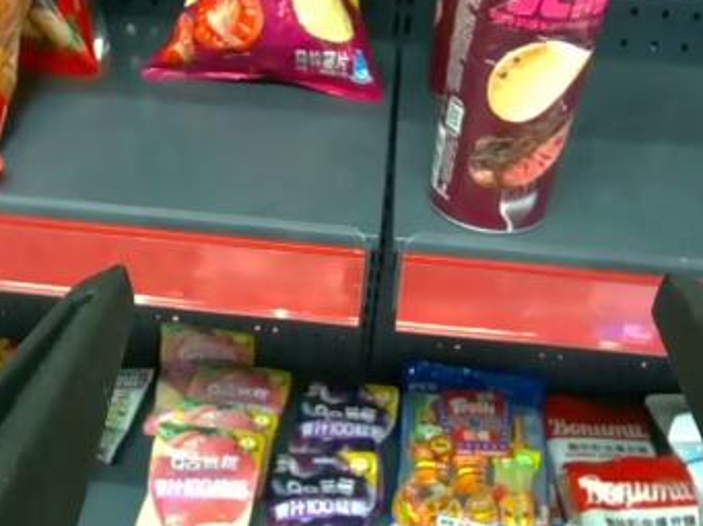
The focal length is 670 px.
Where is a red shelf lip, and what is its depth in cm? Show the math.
Pixel: (198, 271)
Edges: (22, 292), (29, 218)
Size in the image = sqrt((29 - 22)**2 + (292 - 218)**2) = 74 px
Physical size ~ 3.9 cm
Depth = focal length * physical size / size in the image = 670 * 3.9 / 74 = 35.3 cm
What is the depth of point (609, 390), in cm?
80.0
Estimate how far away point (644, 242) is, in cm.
34.2
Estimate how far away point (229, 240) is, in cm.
33.2
